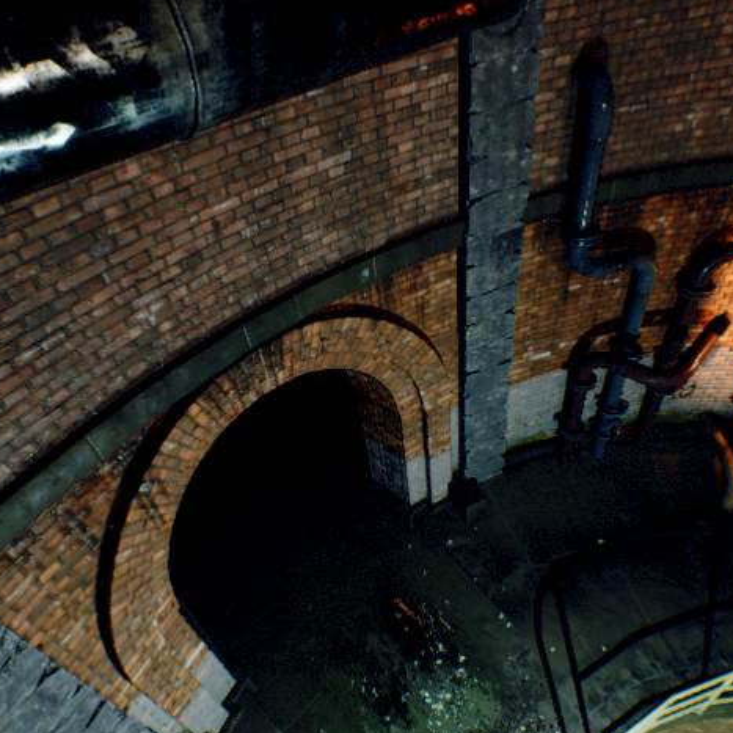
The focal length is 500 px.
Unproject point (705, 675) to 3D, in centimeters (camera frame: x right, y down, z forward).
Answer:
(399, 361, 627)

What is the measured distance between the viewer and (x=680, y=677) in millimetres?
6282

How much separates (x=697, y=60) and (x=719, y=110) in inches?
24.1

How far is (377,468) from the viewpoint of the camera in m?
8.01

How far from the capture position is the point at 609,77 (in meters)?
4.28

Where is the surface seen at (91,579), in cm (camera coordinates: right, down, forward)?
(-213, 163, 392)

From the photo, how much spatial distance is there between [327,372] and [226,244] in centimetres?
634

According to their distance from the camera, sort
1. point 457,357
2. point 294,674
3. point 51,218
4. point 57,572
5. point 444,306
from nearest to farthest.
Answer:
point 51,218 < point 57,572 < point 444,306 < point 457,357 < point 294,674

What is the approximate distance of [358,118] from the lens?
3.93 metres

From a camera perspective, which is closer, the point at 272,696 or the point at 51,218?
the point at 51,218

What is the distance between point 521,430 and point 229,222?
5737mm

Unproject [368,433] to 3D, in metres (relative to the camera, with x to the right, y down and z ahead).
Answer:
(0.01, 0.97, 7.53)

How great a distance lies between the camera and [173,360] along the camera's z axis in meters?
3.85

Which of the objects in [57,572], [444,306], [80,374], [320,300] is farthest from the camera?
[444,306]

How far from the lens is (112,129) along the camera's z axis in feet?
4.81

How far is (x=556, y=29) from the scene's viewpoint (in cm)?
419

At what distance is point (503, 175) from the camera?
4681mm

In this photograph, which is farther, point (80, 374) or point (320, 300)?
point (320, 300)

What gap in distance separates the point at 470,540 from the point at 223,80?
7.20m

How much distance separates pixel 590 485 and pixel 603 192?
465cm

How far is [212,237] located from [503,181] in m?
2.79

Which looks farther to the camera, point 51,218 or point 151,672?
point 151,672

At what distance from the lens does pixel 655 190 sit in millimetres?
5351
